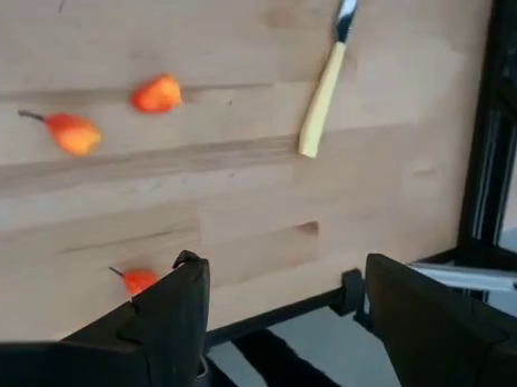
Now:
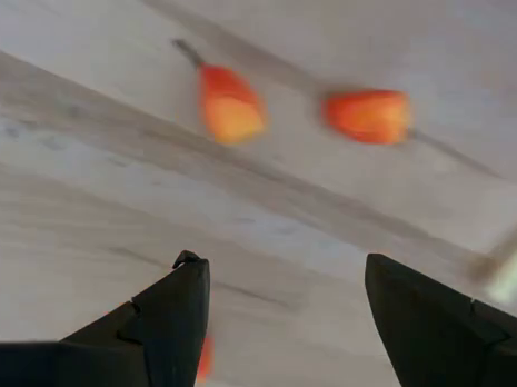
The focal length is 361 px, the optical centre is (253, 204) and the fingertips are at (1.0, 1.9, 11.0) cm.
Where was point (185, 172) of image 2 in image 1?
[74, 184]
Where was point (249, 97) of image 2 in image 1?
[82, 122]
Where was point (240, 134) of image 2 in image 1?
[90, 146]
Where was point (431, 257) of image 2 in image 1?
[263, 151]
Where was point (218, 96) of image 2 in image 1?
[64, 132]
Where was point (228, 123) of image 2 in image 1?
[79, 144]
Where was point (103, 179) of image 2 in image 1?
[29, 215]
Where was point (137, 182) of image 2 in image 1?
[50, 206]
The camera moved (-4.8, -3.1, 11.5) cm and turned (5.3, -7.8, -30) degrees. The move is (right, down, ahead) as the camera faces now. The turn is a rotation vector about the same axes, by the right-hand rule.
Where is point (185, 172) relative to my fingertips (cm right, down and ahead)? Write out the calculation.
Same point in image 1: (74, 184)
Lens distortion: small
Without the rotation = (74, 184) rotated by (-5.3, 7.8, 30) degrees = (154, 147)
Shift in x = 154 - 185 = -31 px
Pixels from centre = 154 - 253 = -99 px
Depth = (focal length * move right - pixels from centre * move ahead) / shift = (361 * (-4.8) - (-99) * 11.5) / (-31) = (-1732.8 - (-1138.5)) / (-31) = -594.3 / (-31) = 19.2 cm
Right of the camera = (x - centre x) * depth / focal length = (185 - 253) * 19.2 / 361 = -3.6 cm
Down from the camera = (y - centre y) * depth / focal length = (172 - 204) * 19.2 / 361 = -1.7 cm
From the fingertips = (right, down, depth) - fingertips = (-3.6, -1.7, 19.2) - (1.0, 1.9, 11.0) = (-4.6, -3.6, 8.2) cm
Would the fingertips close on that exact spot? no
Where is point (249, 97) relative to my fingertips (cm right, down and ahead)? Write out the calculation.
Same point in image 1: (82, 122)
Lens distortion: small
Without the rotation = (82, 122) rotated by (-5.3, 7.8, 30) degrees = (190, 101)
Shift in x = 190 - 249 = -59 px
Pixels from centre = 190 - 253 = -63 px
Depth = (focal length * move right - pixels from centre * move ahead) / shift = (361 * (-4.8) - (-63) * 11.5) / (-59) = (-1732.8 - (-724.5)) / (-59) = -1008.3 / (-59) = 17.1 cm
Right of the camera = (x - centre x) * depth / focal length = (249 - 253) * 17.1 / 361 = -0.2 cm
Down from the camera = (y - centre y) * depth / focal length = (97 - 204) * 17.1 / 361 = -5.1 cm
From the fingertips = (right, down, depth) - fingertips = (-0.2, -5.1, 17.1) - (1.0, 1.9, 11.0) = (-1.2, -7.0, 6.1) cm
Would the fingertips close on that exact spot? no
